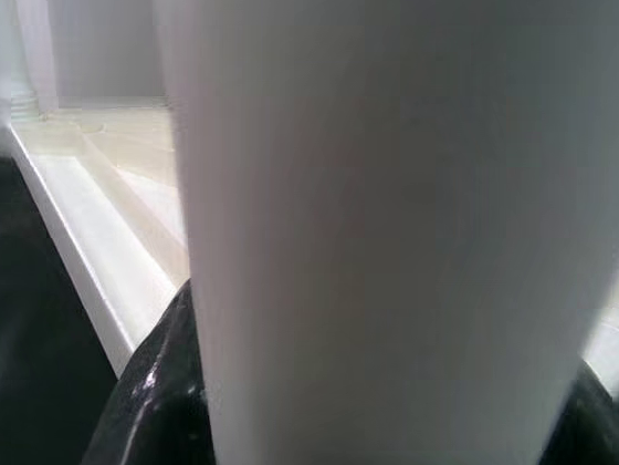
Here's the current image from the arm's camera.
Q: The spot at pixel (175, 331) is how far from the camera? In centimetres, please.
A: 6.7
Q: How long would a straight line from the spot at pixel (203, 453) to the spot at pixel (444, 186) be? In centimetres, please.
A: 4.8
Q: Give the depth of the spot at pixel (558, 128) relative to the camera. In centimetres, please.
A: 4.7
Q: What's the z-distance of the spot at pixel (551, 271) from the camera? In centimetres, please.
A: 5.6
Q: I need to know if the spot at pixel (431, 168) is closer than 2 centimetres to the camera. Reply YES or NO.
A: NO
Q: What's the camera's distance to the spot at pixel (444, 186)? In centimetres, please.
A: 4.9
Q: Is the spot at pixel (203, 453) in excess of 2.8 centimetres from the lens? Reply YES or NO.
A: YES
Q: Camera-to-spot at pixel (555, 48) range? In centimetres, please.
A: 4.4
